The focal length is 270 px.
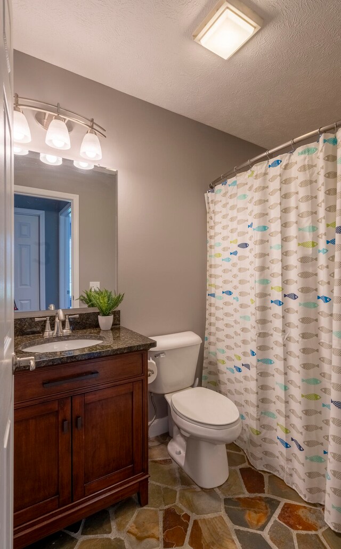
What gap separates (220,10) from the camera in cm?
127

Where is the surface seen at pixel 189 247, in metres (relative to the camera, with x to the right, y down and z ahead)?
(0.16, -0.22, 2.26)

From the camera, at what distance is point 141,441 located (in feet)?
4.83

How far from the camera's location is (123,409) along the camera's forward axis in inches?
55.8

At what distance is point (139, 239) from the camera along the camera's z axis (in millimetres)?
2004

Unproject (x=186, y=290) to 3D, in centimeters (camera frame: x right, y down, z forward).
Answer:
(13, 13, 225)

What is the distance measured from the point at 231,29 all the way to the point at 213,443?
7.28ft

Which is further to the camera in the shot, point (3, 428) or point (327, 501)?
point (327, 501)

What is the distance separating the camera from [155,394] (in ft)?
6.86

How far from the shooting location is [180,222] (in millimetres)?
2207

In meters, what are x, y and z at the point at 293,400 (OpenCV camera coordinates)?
(0.73, 0.74, 1.59)

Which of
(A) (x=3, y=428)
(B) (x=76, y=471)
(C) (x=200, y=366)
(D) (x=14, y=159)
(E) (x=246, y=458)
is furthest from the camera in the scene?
(C) (x=200, y=366)

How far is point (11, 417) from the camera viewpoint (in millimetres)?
840

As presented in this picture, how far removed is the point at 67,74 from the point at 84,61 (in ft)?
0.53

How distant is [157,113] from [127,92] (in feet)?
0.89

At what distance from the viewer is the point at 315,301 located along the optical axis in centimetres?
150

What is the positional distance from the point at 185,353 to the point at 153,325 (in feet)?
1.07

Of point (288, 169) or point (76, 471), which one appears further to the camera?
point (288, 169)

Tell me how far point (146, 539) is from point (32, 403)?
870 mm

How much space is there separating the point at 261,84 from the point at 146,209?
114 cm

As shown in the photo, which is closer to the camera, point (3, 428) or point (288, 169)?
point (3, 428)

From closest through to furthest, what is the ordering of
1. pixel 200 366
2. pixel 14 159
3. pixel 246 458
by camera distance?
1. pixel 14 159
2. pixel 246 458
3. pixel 200 366

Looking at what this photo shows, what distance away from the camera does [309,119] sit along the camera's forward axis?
2.23 m
